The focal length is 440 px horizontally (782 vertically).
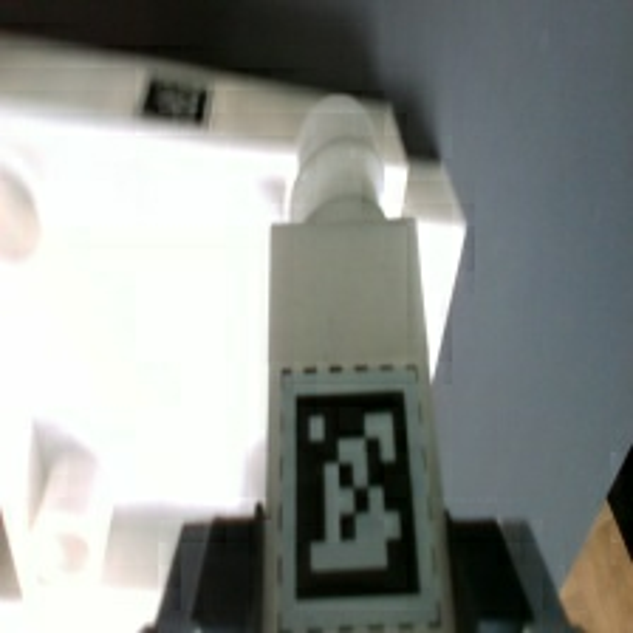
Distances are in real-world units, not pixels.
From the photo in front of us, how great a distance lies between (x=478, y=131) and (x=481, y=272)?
0.143 ft

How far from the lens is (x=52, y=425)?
8.79 inches

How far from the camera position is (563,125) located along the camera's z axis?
19.1 centimetres

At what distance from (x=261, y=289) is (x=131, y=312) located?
0.059m

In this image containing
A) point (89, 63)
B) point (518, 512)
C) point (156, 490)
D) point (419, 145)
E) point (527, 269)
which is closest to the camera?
point (89, 63)

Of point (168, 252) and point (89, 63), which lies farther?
point (168, 252)

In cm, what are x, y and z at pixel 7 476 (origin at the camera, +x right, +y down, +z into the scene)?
(-15.0, 4.4, 21.3)

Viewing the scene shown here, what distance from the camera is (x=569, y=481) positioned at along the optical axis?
0.280 m

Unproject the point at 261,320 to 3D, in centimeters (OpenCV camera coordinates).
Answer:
(-2.8, 0.2, 21.2)

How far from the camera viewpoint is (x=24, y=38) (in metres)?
0.162

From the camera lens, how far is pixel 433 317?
19.0cm

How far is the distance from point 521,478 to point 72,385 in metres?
0.253

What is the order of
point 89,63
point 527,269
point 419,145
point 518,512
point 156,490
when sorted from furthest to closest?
1. point 518,512
2. point 156,490
3. point 527,269
4. point 419,145
5. point 89,63

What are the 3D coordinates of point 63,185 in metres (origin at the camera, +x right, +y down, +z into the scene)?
(-0.102, -0.028, 0.178)

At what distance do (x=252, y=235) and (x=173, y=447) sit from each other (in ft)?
0.291

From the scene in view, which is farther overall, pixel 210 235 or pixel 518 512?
pixel 518 512

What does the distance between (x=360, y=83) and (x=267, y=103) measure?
0.122 feet

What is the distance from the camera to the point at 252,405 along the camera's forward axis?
0.232 meters

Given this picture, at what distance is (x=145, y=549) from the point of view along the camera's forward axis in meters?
0.259

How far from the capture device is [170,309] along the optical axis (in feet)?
0.672

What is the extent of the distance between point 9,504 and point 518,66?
25.7cm

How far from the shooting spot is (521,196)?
0.201m

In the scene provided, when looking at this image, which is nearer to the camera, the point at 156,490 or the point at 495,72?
the point at 495,72
